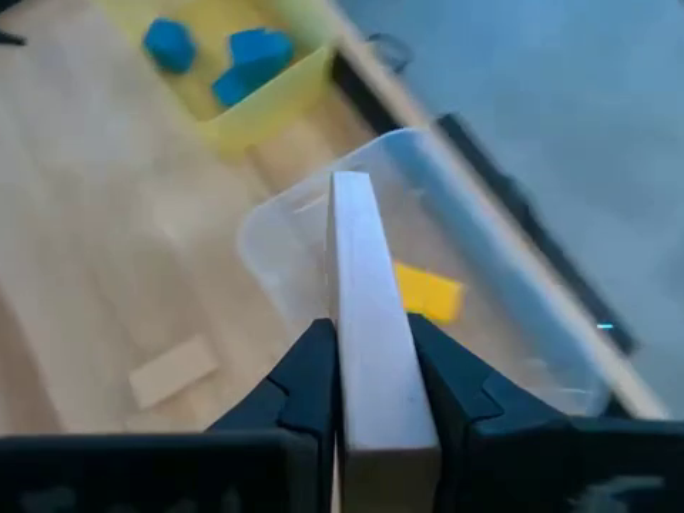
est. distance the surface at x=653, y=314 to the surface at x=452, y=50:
797 millimeters
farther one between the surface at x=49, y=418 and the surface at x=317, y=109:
The surface at x=317, y=109
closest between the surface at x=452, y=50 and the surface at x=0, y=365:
The surface at x=0, y=365
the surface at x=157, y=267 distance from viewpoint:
363 millimeters
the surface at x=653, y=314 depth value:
1036 millimeters
